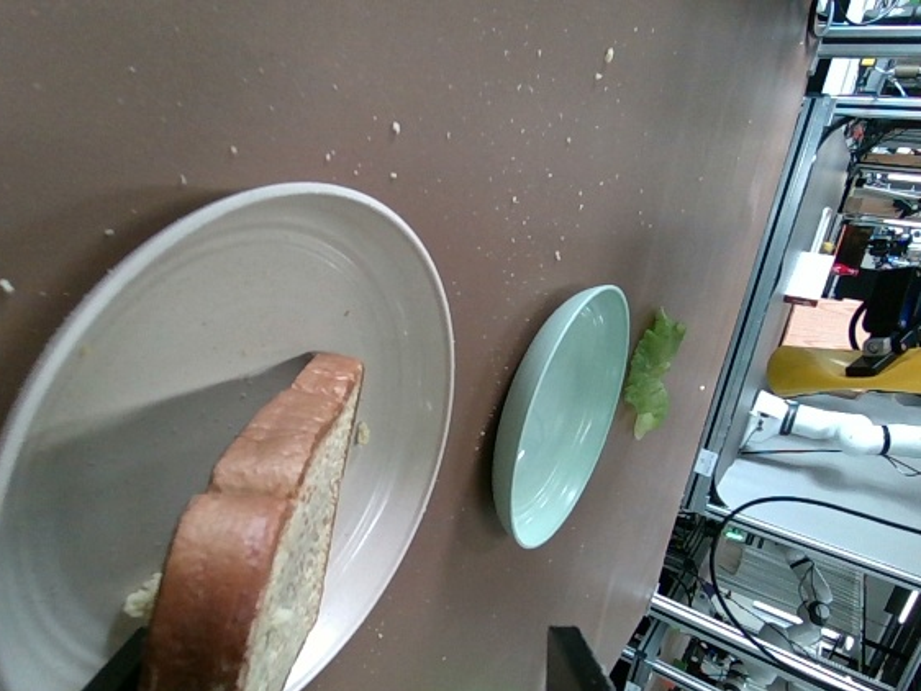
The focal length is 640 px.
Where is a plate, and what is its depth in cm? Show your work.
Position in the image: (558, 410)
Opposite edges: (516, 537), (599, 287)
Span in the image = √((599 − 516)² + (537 − 287)²) = 263 px
Real span ≈ 18.8 cm
Depth = focal length × real span / span in the image = 640 × 18.8 / 263 = 45.7 cm
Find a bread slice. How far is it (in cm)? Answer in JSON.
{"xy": [241, 585], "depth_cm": 11.0}
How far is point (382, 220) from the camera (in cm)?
21.8
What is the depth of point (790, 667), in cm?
136.6
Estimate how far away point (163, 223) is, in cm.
17.9
